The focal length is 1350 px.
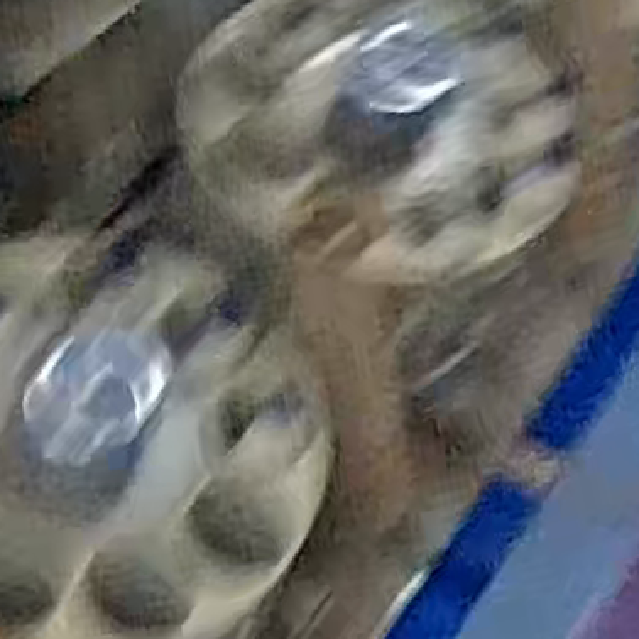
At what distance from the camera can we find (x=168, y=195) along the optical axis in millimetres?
1087

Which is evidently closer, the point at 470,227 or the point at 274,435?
the point at 274,435

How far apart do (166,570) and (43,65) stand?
452 mm

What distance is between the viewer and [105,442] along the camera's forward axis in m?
0.66

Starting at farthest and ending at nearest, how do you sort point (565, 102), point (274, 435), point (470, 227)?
point (565, 102) > point (470, 227) > point (274, 435)

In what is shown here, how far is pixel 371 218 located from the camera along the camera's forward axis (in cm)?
84.2

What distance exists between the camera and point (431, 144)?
0.87m

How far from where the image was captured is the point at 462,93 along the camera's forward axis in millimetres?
889

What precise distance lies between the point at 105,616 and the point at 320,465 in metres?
0.14

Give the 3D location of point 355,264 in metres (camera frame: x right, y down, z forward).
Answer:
(0.022, -0.033, 0.813)

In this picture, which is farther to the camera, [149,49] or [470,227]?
[149,49]

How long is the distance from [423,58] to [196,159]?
15.7 centimetres

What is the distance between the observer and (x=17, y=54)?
3.158 ft

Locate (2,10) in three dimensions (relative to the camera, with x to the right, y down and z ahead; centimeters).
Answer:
(-21.9, -21.3, 95.5)

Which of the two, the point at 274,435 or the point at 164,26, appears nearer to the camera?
the point at 274,435

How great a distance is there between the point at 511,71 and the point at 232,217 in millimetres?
229

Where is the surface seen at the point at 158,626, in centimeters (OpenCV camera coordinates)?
(-8.0, 15.2, 66.0)

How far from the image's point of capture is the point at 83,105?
3.294 feet

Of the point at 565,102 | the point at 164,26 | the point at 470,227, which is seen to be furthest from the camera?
the point at 164,26

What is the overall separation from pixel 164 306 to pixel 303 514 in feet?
0.45

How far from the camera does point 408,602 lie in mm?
1285

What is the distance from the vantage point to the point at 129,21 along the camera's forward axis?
100.0 cm

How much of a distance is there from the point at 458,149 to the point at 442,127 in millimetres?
18
